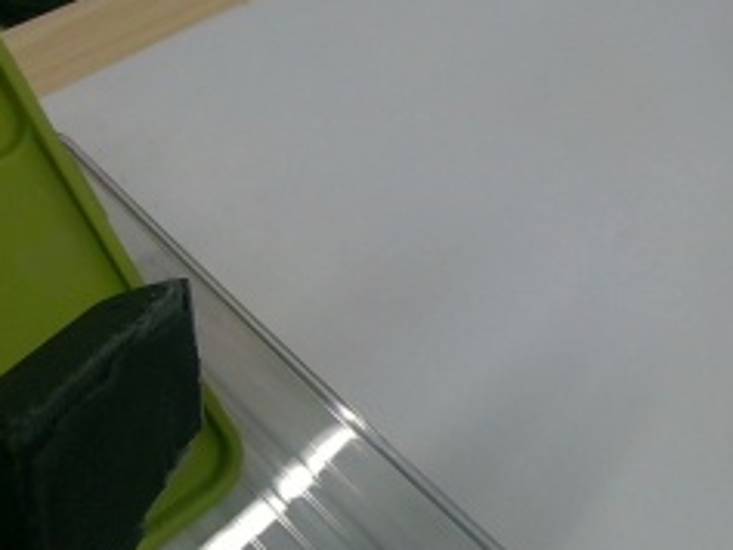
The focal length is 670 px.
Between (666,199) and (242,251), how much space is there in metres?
0.186

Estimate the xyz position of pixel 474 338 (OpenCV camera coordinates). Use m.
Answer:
(0.041, 0.024, 0.251)

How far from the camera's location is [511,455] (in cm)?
22.4

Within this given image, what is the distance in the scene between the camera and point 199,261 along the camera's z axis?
0.906ft

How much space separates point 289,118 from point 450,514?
197 millimetres

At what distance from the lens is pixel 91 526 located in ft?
0.225

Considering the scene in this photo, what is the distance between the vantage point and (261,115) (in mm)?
326

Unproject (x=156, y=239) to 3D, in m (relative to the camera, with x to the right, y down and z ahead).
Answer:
(-0.084, -0.015, 0.283)

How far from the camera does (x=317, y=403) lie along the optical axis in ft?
0.782

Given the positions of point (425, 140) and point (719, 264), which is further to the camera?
point (425, 140)

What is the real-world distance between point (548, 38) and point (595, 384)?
210 millimetres

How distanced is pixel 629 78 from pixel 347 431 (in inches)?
9.36

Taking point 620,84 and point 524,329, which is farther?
point 620,84

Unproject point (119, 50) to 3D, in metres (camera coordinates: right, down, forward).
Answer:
(-0.139, -0.127, 0.395)

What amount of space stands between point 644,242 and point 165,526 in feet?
0.690

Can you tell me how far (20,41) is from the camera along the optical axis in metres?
0.402

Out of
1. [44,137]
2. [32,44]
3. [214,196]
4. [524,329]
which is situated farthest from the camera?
[32,44]

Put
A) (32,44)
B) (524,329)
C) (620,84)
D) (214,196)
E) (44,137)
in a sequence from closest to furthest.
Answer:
1. (44,137)
2. (524,329)
3. (214,196)
4. (620,84)
5. (32,44)

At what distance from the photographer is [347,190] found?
0.297 meters

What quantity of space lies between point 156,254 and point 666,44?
288mm

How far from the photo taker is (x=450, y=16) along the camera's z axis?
0.373 m

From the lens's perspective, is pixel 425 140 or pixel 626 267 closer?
pixel 626 267

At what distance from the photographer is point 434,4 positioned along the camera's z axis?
1.246 feet
